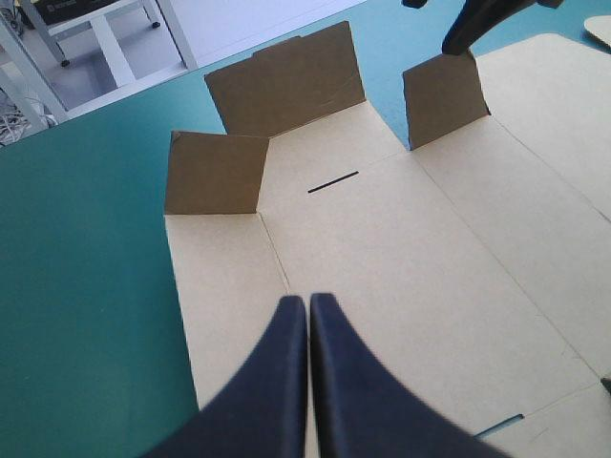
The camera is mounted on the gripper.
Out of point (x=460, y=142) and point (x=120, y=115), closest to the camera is point (x=460, y=142).
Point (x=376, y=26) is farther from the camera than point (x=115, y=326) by 26.4cm.
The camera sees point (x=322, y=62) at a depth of 55.3cm.
